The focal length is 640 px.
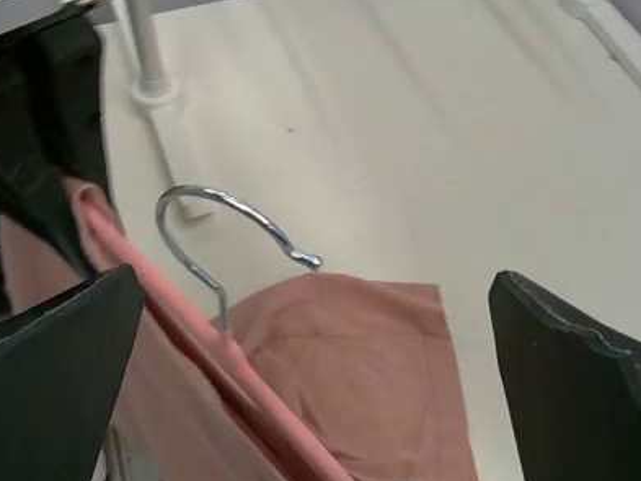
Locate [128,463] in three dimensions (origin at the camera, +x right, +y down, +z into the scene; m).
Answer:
(-0.157, 0.182, 0.532)

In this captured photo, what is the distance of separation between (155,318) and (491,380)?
39.8cm

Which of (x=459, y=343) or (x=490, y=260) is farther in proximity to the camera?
(x=490, y=260)

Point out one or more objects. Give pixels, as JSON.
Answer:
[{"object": "hook", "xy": [245, 209]}, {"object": "thin pink hanger", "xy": [229, 374]}]

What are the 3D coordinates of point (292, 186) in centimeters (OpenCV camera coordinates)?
(-2.9, -5.8, 68.3)

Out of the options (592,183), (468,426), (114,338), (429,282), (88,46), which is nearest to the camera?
(114,338)

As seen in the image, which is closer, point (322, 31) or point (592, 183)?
point (592, 183)

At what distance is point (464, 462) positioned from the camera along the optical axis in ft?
1.74

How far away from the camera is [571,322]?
0.11 metres

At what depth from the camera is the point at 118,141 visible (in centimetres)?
71.3

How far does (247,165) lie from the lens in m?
0.70

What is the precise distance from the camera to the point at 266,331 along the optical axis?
587 mm

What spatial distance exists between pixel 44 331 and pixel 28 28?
15.6 cm

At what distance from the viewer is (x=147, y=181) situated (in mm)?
683

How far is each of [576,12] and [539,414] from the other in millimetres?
847

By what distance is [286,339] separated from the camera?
1.921 feet

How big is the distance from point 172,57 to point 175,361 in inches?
24.29

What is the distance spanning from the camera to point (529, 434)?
0.397 feet
